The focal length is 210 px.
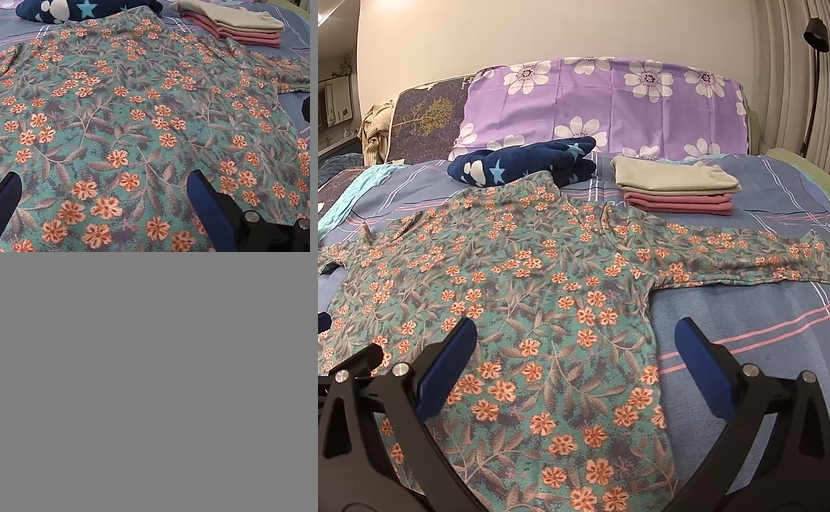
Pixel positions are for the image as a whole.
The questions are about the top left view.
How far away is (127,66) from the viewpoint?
29.2cm

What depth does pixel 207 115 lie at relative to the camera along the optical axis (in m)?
0.247

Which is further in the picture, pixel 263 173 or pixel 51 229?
pixel 263 173

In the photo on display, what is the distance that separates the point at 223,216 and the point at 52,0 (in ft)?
1.801

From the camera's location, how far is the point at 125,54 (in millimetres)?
311

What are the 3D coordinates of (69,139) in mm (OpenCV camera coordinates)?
(-78, 13, 186)

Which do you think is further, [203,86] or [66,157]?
[203,86]

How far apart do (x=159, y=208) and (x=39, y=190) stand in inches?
3.75

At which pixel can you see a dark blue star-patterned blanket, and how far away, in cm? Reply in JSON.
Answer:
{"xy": [91, 1], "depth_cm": 40.4}

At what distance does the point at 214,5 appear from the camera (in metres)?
0.438

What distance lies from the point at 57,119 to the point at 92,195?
9.2 centimetres

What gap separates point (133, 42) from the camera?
13.59 inches

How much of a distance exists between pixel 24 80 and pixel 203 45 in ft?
1.026

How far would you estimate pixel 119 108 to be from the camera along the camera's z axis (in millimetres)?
225

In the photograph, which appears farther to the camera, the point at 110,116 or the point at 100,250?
the point at 110,116

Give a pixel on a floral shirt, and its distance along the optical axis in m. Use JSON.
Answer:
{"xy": [108, 110], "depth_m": 0.220}

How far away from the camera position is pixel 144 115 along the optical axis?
228 millimetres

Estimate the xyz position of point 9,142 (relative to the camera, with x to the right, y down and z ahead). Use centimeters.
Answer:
(-13.7, 1.8, 17.1)

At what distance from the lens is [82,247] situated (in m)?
0.124
